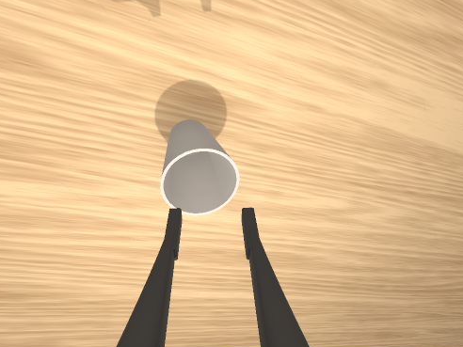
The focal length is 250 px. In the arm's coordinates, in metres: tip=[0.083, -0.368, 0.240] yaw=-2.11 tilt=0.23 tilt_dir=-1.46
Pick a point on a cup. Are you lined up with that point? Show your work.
Cup: pixel (197, 171)
Spot straight below the gripper: (180, 101)
Gap right in the picture ≈ 0.012 m
Gap up in the picture ≈ -0.080 m
Picture right, in the arm's axes = (cos(yaw), sin(yaw)) = (cos(-2.11), sin(-2.11)) = (-0.513, -0.858)
Picture up, in the arm's axes = (-sin(yaw), cos(yaw)) = (0.858, -0.513)
Move = gap right · picture right + gap up · picture up = 0.012 · (-0.513, -0.858) + (-0.080) · (0.858, -0.513) = (-0.075, 0.031) m
Target = tip + move = (0.083, -0.368) + (-0.075, 0.031) = (0.008, -0.337) m
Length of the move = √((-0.075)² + 0.031²) = 0.081 m
Lined up (within 0.02 m)? 0.081 ≥ 0.02, so no
